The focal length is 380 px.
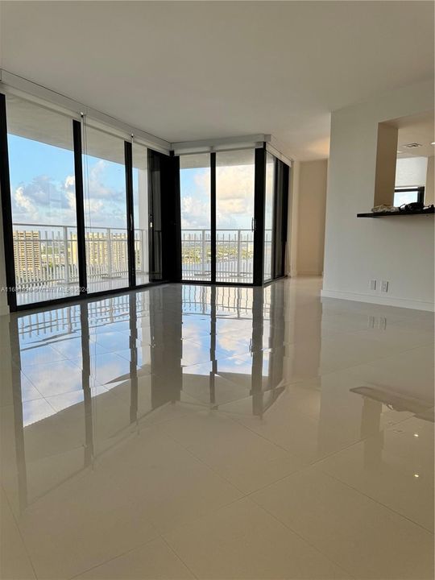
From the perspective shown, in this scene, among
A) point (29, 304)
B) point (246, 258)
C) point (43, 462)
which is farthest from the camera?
point (246, 258)

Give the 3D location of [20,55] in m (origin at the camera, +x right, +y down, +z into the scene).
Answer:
(-1.83, -2.18, 3.58)

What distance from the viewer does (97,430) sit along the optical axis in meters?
1.69

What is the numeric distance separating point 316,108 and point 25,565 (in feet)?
17.7

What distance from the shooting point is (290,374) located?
2.38 meters

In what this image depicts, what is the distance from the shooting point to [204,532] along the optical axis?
1.10 m

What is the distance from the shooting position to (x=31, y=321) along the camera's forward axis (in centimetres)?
390

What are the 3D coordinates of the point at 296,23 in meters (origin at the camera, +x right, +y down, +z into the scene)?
(0.61, -2.08, 3.01)

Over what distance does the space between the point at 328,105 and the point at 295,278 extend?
12.9 feet

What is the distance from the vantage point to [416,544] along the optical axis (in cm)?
107

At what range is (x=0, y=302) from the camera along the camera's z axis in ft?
13.7

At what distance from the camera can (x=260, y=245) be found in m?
6.69

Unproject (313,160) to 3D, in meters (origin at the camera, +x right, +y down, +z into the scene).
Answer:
(2.10, -2.82, 8.40)

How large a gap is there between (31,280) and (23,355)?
2769 millimetres

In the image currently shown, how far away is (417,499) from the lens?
1244 mm

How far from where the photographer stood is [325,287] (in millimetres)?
5555

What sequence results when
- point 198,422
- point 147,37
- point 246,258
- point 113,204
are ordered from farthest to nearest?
point 246,258
point 113,204
point 147,37
point 198,422

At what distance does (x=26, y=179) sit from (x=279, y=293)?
3794 mm

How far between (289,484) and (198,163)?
6.40 meters

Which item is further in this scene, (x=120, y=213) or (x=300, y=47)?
(x=120, y=213)

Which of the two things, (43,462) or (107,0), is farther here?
(107,0)

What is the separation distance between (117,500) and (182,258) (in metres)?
6.33

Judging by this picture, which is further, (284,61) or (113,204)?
(113,204)
